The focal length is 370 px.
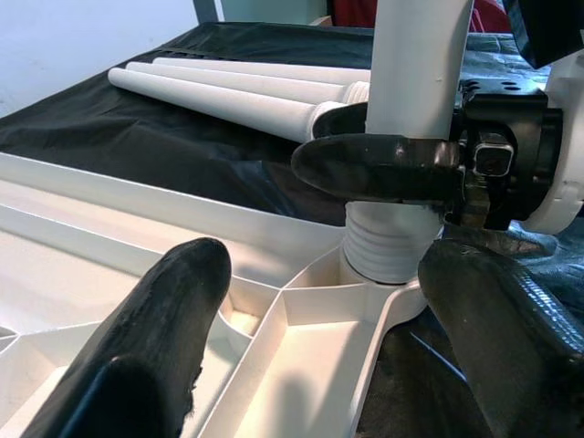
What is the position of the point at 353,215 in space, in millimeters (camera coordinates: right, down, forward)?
(28, -1, 186)

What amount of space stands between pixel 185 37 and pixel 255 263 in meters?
0.579

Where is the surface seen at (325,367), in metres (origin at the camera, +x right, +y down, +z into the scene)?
(0.014, 0.074, 0.185)

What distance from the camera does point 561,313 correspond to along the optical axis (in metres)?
0.063

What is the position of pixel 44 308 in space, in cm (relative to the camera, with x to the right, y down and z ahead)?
(-15.3, 5.5, 22.2)

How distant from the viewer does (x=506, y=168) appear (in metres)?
0.139

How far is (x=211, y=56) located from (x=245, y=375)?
0.521 m

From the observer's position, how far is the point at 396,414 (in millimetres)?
160

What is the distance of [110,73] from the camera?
50.7 cm

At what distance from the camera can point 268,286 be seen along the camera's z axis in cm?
19.6

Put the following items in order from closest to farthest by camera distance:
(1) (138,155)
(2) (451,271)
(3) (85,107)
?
(2) (451,271) → (1) (138,155) → (3) (85,107)

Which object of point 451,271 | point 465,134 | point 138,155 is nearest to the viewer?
point 451,271

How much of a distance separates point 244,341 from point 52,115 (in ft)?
1.435

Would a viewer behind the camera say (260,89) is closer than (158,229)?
No

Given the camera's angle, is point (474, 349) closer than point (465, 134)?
Yes

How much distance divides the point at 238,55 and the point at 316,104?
27.6 centimetres

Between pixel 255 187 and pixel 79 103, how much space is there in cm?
33.7

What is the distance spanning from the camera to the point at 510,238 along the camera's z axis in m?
0.230

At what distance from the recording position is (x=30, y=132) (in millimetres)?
423

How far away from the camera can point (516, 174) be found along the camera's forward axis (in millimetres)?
141

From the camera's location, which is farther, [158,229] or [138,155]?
[138,155]

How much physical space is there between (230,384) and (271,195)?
15.5cm

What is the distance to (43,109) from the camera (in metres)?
0.481
